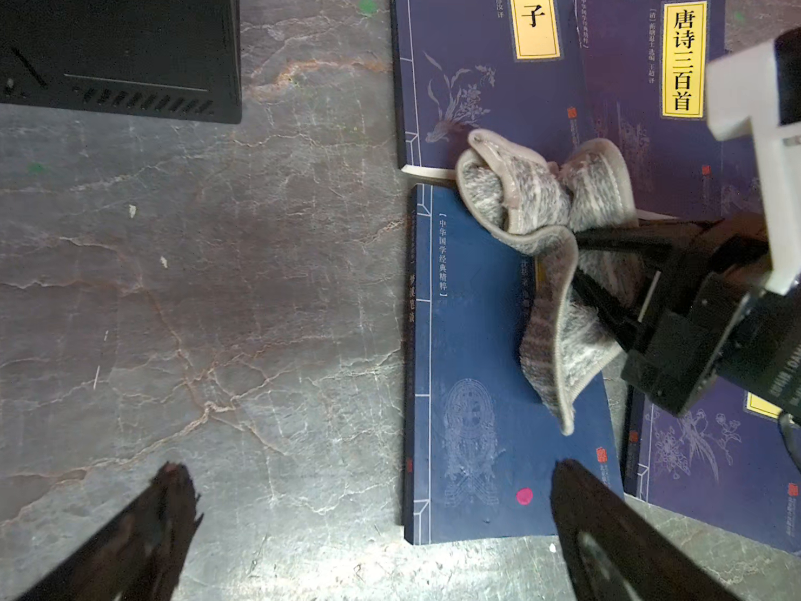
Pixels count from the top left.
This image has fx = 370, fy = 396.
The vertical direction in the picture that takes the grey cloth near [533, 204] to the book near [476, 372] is down.
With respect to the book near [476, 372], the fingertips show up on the left side of the frame.
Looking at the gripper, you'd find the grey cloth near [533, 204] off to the right in this shot.
